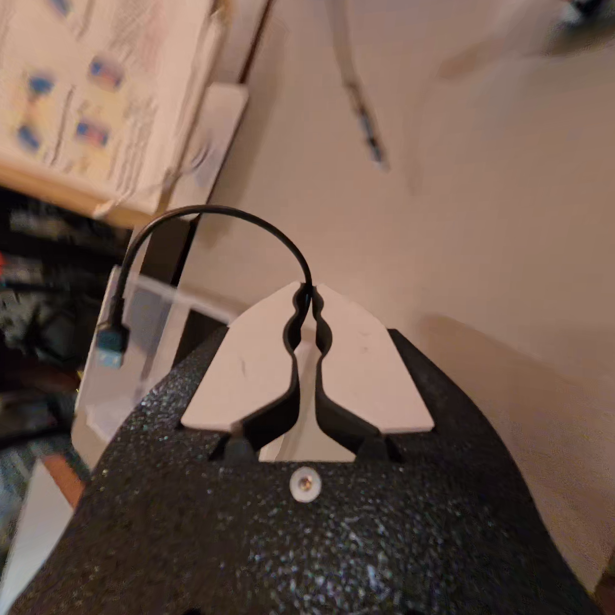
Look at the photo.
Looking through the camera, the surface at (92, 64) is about 0.272 metres away.
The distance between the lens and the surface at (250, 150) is 0.408 metres.
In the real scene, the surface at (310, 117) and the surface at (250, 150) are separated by 0.105 metres, point to point.
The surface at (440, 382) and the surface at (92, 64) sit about 0.432 metres from each other.
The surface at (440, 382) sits 0.074 metres from the camera.
